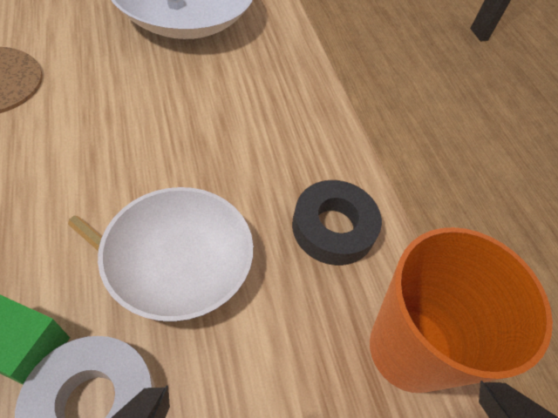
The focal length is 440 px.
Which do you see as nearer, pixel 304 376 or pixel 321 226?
pixel 304 376

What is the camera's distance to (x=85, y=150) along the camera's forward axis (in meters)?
0.372

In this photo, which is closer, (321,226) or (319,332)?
(319,332)

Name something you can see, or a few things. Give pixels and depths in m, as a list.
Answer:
- bowl (175, 253): 0.323 m
- cup (459, 313): 0.290 m
- block (9, 337): 0.250 m

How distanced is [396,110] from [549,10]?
1174mm

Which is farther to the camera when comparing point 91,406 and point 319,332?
point 319,332

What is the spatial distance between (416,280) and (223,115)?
0.230 m

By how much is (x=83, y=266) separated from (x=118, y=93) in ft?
0.579

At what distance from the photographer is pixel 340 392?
0.285 meters

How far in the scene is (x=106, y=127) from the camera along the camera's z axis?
15.29 inches

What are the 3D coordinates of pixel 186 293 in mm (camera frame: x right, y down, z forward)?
(-64, 59, 307)

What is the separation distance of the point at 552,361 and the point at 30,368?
4.128 feet

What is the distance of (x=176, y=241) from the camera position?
1.079 ft

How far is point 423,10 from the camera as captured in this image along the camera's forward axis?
6.539ft

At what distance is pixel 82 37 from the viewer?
17.76 inches

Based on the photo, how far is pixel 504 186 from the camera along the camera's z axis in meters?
1.452

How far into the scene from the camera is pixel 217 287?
1.008 ft

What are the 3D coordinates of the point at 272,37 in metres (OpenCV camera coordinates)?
(-0.007, -0.187, 0.483)
